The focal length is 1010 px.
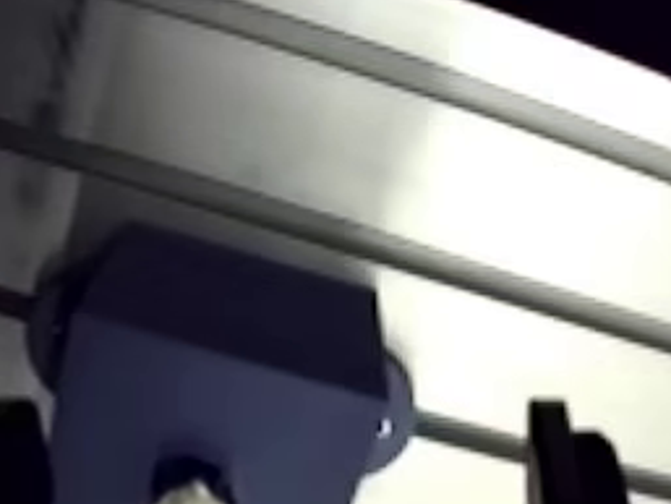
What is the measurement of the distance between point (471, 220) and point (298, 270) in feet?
0.17

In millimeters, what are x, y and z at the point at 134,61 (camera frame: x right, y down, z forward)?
(-56, -53, 270)

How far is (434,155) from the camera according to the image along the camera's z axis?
0.28 m

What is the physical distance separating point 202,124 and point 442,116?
6.6 cm

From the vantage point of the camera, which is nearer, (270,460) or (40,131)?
(270,460)

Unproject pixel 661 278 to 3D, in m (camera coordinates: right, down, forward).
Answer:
(0.097, 0.007, 0.288)

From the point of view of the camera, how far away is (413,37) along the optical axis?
0.27 metres

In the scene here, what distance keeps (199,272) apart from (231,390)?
0.05 m

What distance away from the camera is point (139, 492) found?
0.762 ft

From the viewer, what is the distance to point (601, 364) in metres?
0.30

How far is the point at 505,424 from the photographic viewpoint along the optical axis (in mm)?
303

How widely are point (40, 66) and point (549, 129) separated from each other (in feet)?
0.48

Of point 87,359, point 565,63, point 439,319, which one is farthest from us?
point 439,319

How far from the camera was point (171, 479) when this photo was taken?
22.6 cm

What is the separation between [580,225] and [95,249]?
0.14 metres

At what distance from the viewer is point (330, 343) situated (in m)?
0.24

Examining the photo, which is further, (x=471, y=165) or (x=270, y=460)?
(x=471, y=165)

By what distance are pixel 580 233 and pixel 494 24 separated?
0.217 ft

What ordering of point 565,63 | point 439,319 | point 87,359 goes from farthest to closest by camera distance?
point 439,319, point 565,63, point 87,359

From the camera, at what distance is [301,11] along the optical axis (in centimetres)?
26.5

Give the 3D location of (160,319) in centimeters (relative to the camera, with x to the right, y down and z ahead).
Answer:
(-4.0, 1.5, 22.8)

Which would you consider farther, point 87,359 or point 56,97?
point 56,97

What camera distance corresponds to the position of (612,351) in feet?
0.97
